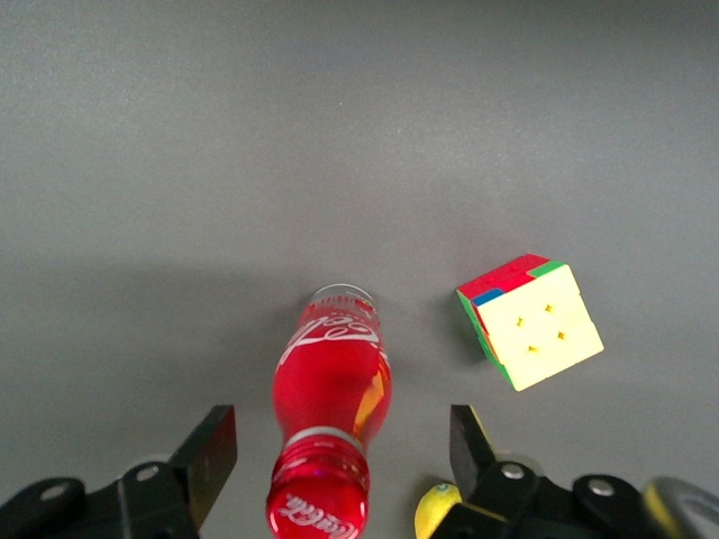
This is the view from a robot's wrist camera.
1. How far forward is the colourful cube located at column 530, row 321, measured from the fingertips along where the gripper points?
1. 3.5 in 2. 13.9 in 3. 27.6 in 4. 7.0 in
1.
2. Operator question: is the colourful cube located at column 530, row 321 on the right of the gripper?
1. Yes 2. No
1.
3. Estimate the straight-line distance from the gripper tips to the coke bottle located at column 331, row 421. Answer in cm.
1.4 cm.
